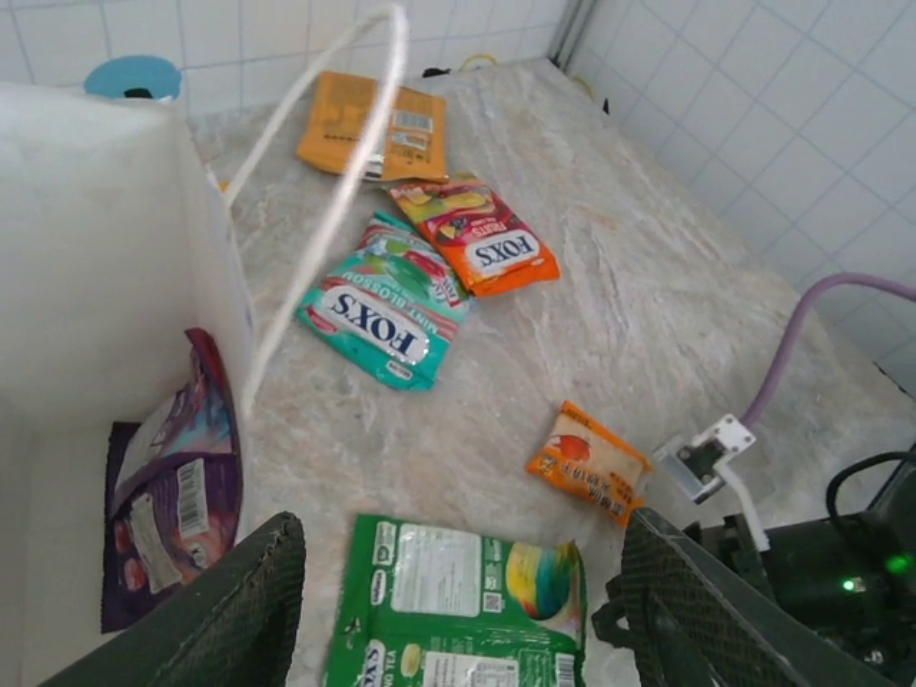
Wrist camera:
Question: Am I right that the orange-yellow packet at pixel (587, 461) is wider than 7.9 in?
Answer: no

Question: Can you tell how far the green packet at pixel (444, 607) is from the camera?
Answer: approx. 14.4 in

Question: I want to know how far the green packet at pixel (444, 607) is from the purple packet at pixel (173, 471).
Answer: approx. 7.5 in

